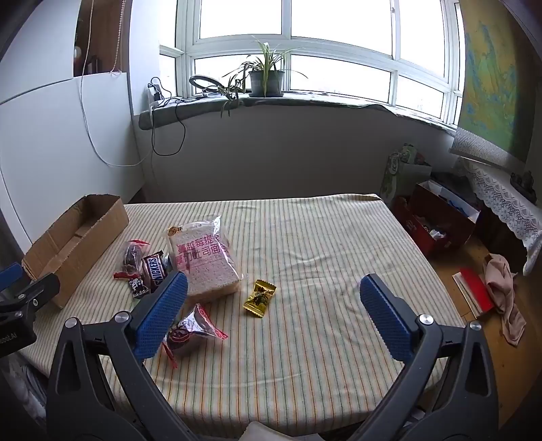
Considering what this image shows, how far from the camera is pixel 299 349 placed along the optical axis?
0.649 ft

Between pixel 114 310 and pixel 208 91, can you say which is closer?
pixel 114 310

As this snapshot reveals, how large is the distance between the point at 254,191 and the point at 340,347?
729 mm

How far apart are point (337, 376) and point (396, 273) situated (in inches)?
7.28

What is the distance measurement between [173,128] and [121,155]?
9.22 inches

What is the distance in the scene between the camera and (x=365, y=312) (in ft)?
0.76

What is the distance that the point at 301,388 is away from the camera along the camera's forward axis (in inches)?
6.22

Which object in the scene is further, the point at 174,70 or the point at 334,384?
the point at 174,70

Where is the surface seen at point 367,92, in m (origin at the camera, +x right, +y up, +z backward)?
(0.748, 0.954, -1.316)

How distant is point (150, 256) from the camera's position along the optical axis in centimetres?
28.5

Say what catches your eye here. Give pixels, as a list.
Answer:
- clear red-trimmed packet (193, 331)

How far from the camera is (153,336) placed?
0.211ft

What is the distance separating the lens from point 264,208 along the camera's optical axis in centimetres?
43.2

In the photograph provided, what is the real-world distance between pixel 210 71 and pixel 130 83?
0.80 meters

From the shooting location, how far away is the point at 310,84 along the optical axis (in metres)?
1.30

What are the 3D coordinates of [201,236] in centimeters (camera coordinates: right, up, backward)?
(-9.5, -3.0, -26.7)

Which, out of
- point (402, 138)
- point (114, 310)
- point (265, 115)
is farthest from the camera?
point (402, 138)

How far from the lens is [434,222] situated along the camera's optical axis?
0.63m
